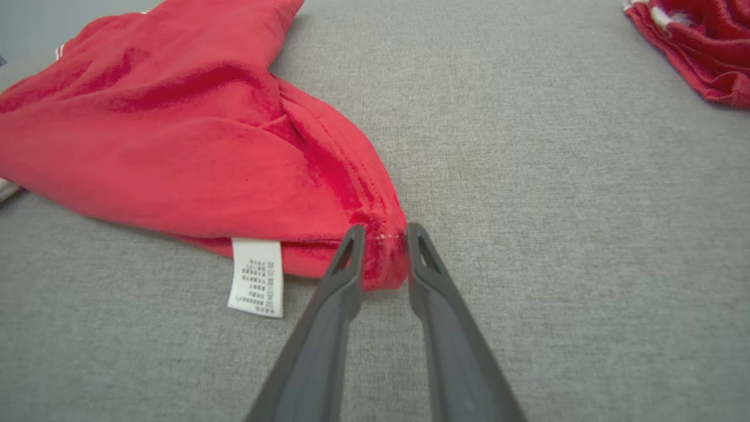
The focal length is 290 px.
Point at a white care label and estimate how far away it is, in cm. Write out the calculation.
Position in the image: (256, 295)
Edges: (254, 313), (259, 239)
Size in pixels = √((259 − 254)² + (313 − 239)²) = 74 px
Actual size ≈ 3.0 cm
Depth = focal length × actual size / size in pixels = 290 × 3.0 / 74 = 11.8 cm
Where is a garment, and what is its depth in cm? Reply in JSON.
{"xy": [162, 136], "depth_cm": 14.4}
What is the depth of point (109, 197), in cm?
13.9
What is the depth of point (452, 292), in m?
0.07
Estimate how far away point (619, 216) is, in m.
0.12
